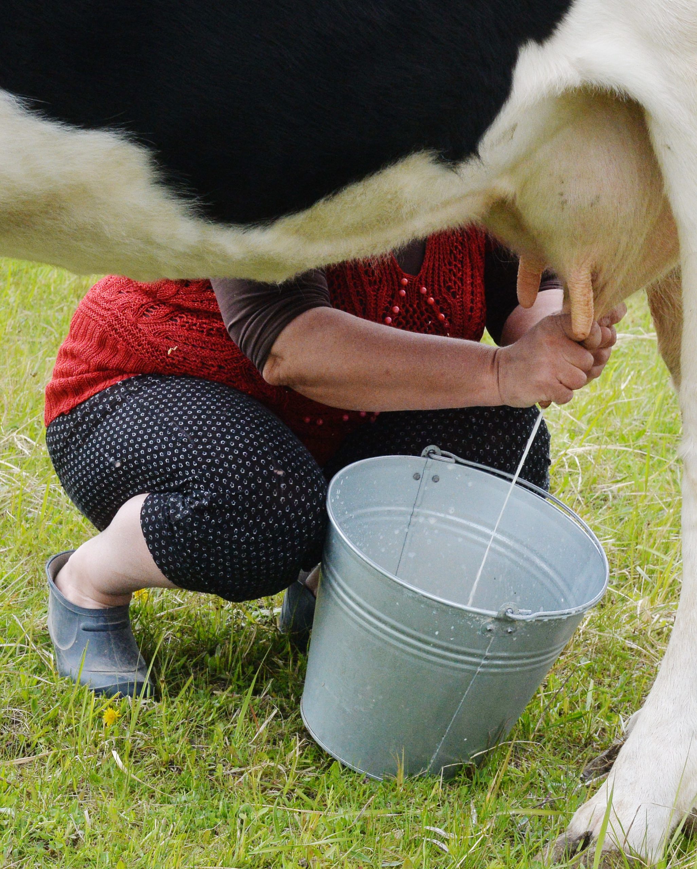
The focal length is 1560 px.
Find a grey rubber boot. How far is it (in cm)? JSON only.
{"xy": [95, 643], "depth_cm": 169.8}
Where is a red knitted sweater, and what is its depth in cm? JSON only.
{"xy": [208, 350], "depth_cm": 172.9}
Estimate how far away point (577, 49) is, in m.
1.370
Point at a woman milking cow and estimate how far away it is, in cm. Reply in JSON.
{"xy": [281, 423], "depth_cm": 170.0}
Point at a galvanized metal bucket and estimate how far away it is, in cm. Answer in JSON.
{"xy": [426, 619], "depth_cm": 148.3}
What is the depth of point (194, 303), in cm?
174.4
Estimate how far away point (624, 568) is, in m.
2.061
